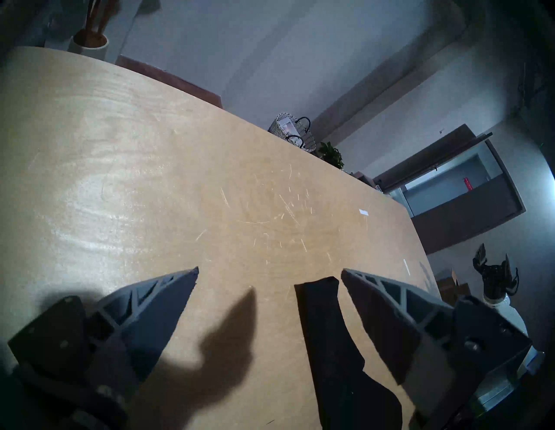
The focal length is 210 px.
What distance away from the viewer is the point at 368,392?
0.214 meters

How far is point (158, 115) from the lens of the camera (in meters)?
0.193

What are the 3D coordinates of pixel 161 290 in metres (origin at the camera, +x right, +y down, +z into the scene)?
(-0.045, 0.031, 0.080)

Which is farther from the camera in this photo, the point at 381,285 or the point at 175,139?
the point at 175,139

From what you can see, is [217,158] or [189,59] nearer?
[217,158]

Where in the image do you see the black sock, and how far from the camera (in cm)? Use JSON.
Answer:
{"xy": [328, 330], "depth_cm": 20.6}

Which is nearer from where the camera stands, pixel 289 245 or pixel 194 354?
pixel 194 354

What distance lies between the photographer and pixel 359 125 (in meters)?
2.114

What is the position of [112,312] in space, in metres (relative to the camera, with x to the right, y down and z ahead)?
(-0.056, 0.035, 0.065)

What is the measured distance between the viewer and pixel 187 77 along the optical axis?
1.422 m

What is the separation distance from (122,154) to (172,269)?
99mm

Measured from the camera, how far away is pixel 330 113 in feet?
6.841

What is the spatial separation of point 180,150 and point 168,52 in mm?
1560

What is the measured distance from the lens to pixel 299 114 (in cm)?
200.5

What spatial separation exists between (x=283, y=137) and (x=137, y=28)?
115.4 centimetres

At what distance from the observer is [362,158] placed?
2.686m

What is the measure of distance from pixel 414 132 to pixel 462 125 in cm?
130.8

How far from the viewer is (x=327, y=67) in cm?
142.7
